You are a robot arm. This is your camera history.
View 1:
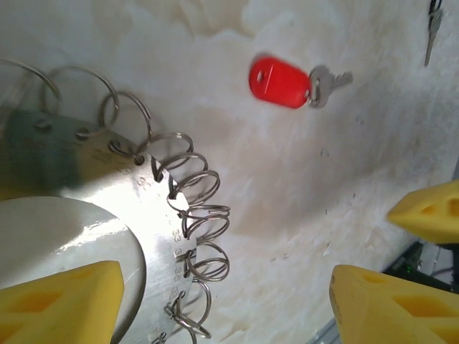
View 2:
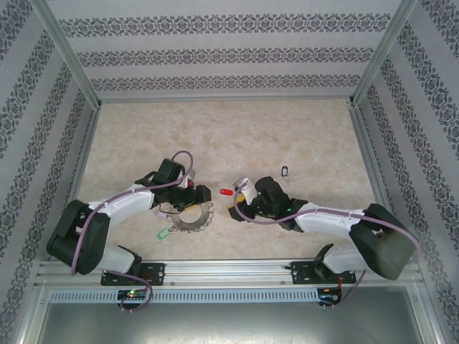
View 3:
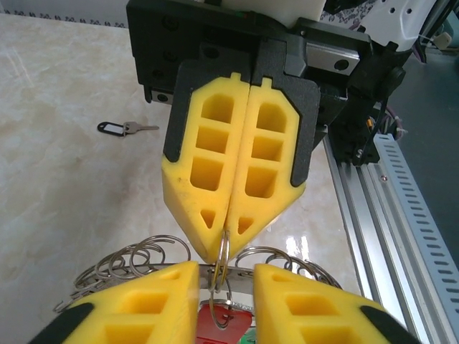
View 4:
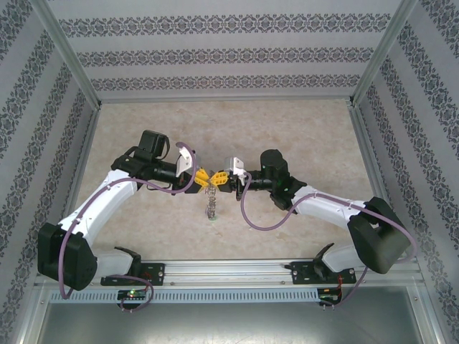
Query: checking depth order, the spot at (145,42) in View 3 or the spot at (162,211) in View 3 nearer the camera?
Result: spot at (145,42) in View 3
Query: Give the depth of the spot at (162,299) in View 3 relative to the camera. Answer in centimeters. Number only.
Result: 7.2
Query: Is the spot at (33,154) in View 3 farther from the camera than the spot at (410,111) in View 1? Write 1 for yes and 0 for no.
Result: 1
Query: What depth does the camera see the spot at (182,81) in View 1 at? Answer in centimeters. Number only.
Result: 11.8
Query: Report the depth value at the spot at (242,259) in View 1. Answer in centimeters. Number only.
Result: 17.5
